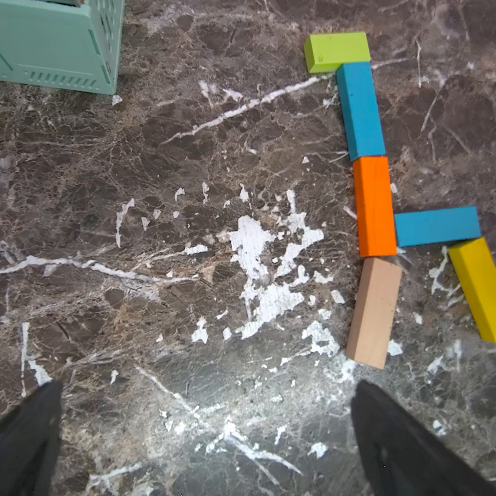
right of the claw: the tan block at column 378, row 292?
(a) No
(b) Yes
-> b
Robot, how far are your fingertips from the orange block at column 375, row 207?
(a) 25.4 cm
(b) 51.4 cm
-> a
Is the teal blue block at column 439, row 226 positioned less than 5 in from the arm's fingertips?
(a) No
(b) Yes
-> a
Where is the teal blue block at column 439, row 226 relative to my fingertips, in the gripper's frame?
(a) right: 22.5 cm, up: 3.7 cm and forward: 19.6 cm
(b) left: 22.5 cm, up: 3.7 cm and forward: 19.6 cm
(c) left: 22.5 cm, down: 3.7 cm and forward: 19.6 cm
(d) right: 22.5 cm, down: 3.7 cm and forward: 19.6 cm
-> d
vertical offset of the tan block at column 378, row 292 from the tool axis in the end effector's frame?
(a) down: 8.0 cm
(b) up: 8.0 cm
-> a
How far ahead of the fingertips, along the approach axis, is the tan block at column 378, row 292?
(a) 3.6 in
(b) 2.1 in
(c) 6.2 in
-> c
